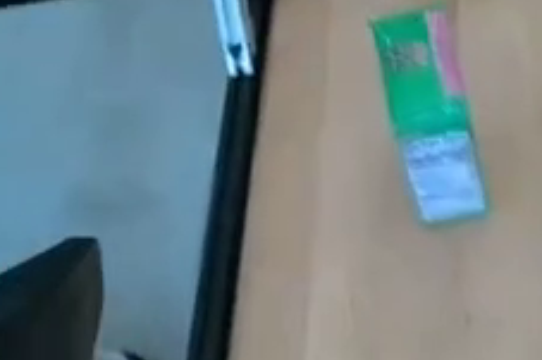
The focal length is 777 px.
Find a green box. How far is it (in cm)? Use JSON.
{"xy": [428, 115], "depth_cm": 37.4}
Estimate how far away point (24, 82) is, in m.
1.92
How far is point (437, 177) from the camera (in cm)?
41.8
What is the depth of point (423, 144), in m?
0.39
